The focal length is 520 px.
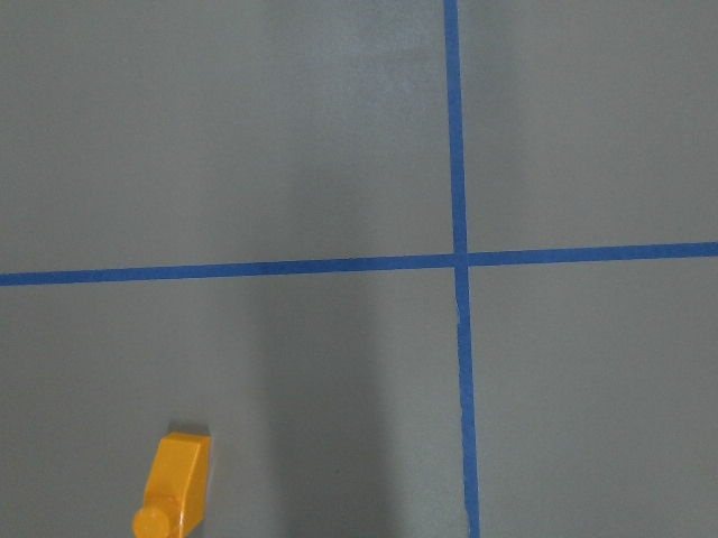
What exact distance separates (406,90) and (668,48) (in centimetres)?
19.0

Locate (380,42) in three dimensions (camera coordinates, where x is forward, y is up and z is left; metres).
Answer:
(0.396, 0.172, -0.016)

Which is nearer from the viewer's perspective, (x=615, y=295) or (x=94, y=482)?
(x=615, y=295)

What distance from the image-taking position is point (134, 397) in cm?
40.7

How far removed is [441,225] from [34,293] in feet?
1.080

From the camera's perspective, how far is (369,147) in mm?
394

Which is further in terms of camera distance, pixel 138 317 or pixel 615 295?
pixel 138 317

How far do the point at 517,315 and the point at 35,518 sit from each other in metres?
0.410

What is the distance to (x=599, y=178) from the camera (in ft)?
1.232

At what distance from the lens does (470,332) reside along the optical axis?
382mm

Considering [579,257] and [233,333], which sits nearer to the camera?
[579,257]

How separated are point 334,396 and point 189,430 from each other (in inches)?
4.63

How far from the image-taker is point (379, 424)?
38.6cm

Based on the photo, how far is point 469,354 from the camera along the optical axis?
1.250 ft

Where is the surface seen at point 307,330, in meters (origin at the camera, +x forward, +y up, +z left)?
(0.394, -0.048, 0.040)

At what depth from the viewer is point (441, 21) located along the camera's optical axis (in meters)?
0.391

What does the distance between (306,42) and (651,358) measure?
1.136ft

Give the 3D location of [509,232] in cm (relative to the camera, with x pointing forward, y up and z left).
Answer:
(38.1, 2.6, -11.0)

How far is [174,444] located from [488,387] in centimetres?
23.4

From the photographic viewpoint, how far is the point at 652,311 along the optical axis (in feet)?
1.211

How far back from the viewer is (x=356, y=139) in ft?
1.296
